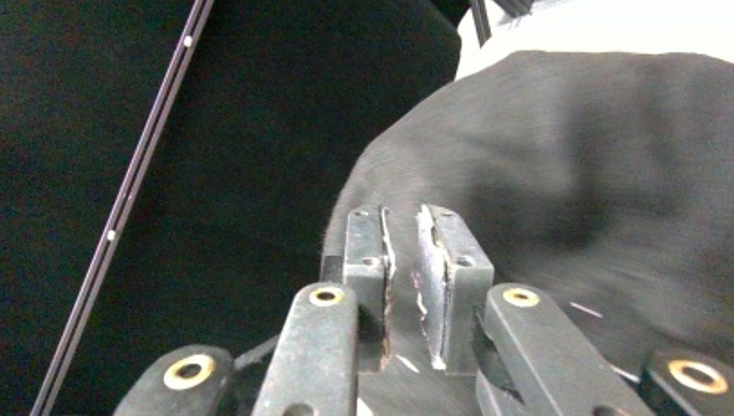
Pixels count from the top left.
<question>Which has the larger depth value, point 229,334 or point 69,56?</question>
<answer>Point 229,334.</answer>
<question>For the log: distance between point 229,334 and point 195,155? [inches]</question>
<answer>21.7 inches.</answer>
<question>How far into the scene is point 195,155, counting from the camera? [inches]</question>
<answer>40.9 inches.</answer>
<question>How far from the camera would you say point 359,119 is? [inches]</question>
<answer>48.6 inches.</answer>
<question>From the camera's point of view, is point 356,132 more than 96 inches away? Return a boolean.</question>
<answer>False</answer>
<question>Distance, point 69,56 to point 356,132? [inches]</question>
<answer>29.0 inches.</answer>
